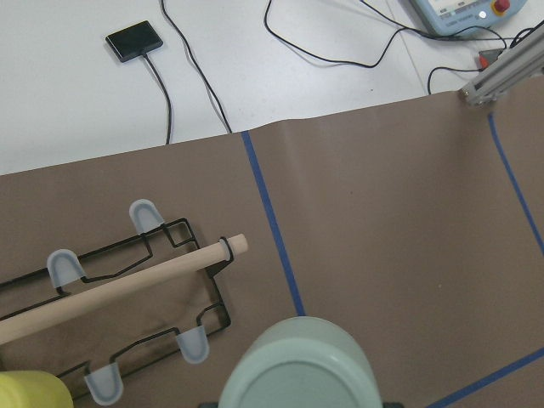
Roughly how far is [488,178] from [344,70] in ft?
1.00

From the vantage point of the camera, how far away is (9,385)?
0.820 ft

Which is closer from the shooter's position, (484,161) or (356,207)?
(356,207)

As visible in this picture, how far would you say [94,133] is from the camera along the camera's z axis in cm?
56.6

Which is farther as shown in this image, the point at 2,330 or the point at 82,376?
the point at 82,376

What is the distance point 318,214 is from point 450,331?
0.760 ft

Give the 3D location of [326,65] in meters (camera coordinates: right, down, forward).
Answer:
(0.098, -0.252, 0.708)

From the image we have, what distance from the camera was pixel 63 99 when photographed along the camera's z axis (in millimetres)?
568

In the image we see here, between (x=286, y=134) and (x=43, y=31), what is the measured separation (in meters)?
0.40

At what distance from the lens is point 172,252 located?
451 mm

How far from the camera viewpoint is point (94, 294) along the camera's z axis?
0.26 metres

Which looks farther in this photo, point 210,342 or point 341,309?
point 341,309

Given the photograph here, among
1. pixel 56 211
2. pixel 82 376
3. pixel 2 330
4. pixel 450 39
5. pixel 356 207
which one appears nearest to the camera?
pixel 2 330

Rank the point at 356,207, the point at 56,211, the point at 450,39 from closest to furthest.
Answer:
the point at 56,211
the point at 356,207
the point at 450,39

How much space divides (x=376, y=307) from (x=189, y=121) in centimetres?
38.2

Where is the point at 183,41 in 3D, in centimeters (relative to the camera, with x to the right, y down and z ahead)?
(-14.5, -26.9, 64.4)

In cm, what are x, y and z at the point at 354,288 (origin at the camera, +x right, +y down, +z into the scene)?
(10.4, 10.4, 49.7)

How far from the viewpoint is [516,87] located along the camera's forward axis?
26.15 inches

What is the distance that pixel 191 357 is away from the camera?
28.6cm

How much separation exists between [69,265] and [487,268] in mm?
530

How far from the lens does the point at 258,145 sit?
0.51m

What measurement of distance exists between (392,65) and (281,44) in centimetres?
21.7

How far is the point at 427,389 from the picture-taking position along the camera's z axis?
0.49 m
